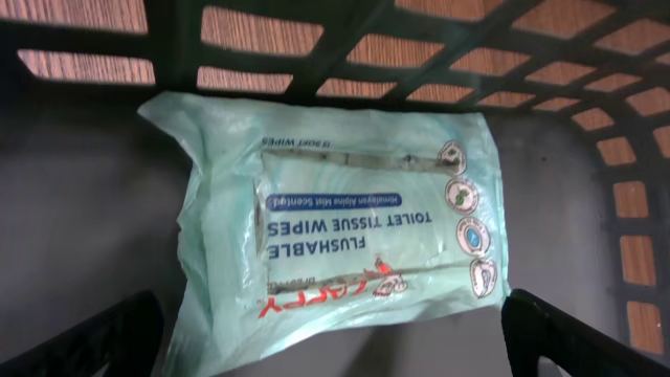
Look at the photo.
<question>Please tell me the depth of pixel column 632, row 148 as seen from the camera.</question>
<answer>Estimated at 16.4 centimetres.</answer>
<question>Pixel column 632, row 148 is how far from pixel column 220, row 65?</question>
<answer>Looks like 19.2 centimetres.</answer>
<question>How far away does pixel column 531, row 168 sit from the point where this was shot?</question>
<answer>Around 17.4 centimetres.</answer>
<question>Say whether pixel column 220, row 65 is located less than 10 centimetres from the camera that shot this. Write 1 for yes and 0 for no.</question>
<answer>1</answer>
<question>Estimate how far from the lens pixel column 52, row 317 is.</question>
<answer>About 9.5 centimetres.</answer>
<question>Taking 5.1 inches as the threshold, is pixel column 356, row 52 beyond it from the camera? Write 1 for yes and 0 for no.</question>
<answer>0</answer>
